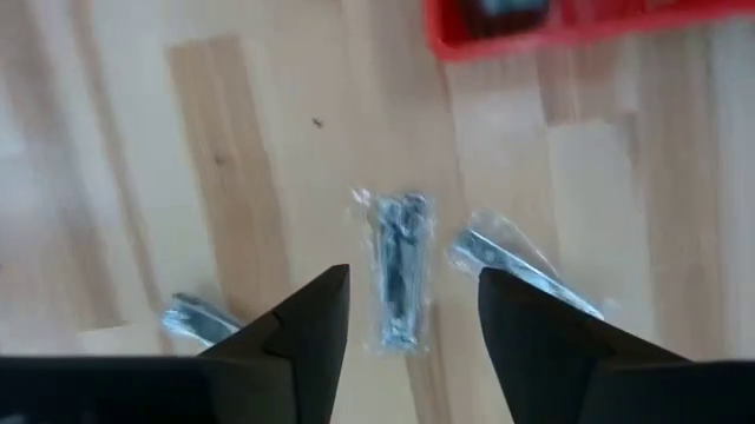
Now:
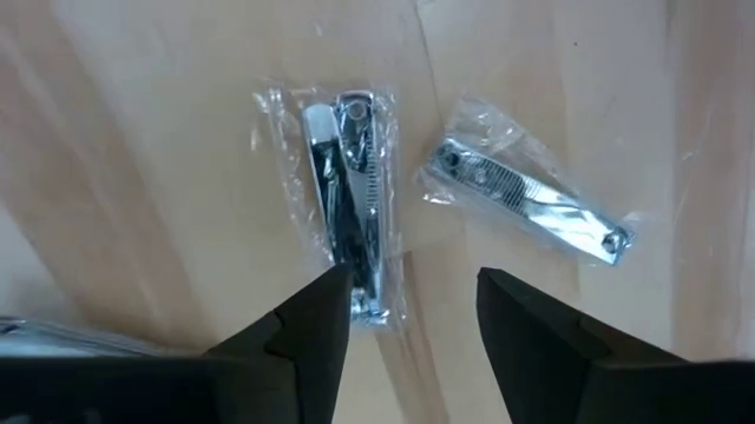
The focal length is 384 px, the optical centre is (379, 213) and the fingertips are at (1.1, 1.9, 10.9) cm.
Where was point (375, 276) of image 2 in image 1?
[409, 312]
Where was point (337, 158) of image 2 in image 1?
[396, 233]
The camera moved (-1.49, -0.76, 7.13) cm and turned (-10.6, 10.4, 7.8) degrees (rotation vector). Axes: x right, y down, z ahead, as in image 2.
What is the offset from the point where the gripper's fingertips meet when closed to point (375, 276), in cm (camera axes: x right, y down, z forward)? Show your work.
In image 1: (409, 312)
Lens distortion: small
Corrected for the turn = (409, 312) rotated by (10.6, -10.4, -7.8) degrees = (347, 239)
Shift in y = 239 - 276 = -37 px
Pixels from centre = 239 - 213 = 26 px
Depth = (focal length * move down - pixels from centre * move ahead) / shift = (384 * (-0.76) - 26 * 7.13) / (-37) = (-291.84 - 185.38) / (-37) = -477.22 / (-37) = 12.9 cm
Right of the camera = (x - centre x) * depth / focal length = (375 - 379) * 12.9 / 384 = -0.1 cm
Down from the camera = (y - centre y) * depth / focal length = (276 - 213) * 12.9 / 384 = 2.1 cm
Offset = (right, down, depth) - fingertips = (-0.1, 2.1, 12.9) - (1.1, 1.9, 10.9) = (-1.2, 0.2, 2.0) cm
Between the fingers? no
